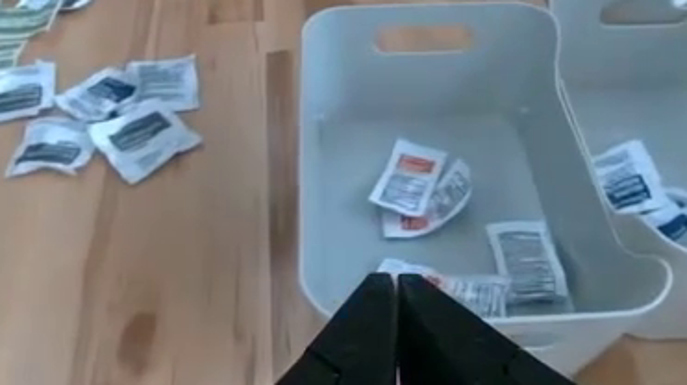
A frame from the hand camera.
Compute the position of the small white packet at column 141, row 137 relative to the camera in inches. Axis convention: x right, y down, z forward.
Answer: [-5.0, -1.3, 14.8]
